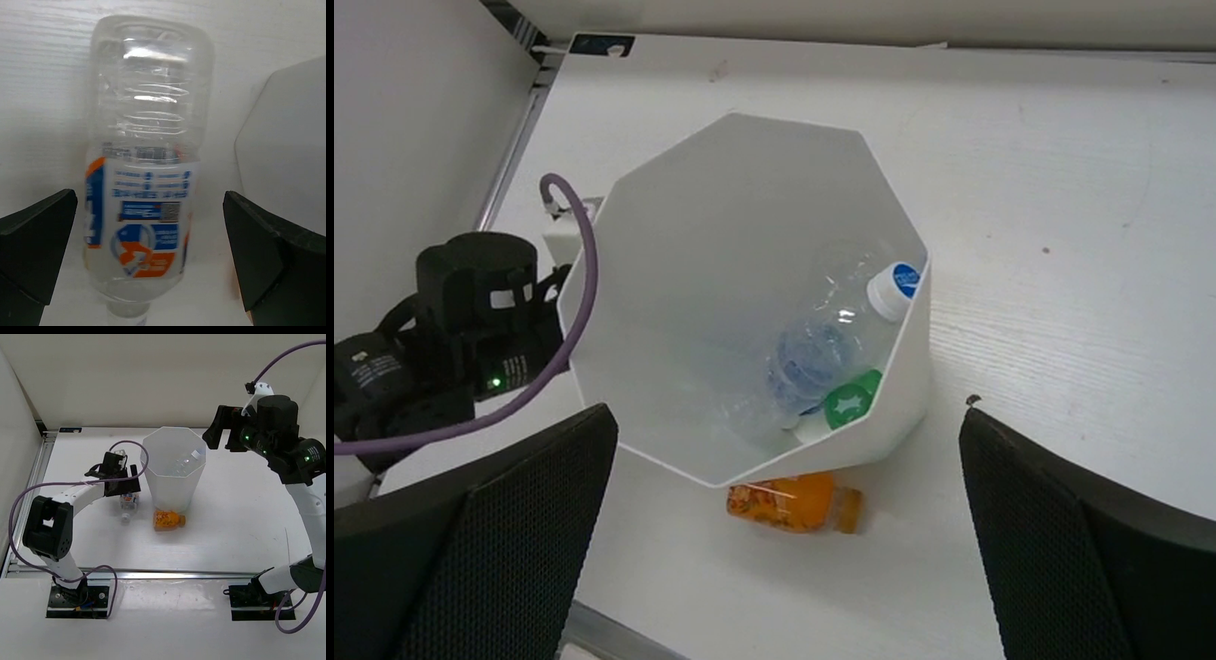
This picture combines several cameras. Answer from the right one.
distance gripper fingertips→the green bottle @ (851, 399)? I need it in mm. approx. 324 mm
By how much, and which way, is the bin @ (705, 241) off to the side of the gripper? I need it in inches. 2.8 in left
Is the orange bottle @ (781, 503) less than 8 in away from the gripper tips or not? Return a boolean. false
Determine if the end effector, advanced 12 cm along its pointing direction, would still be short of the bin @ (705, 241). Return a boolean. true
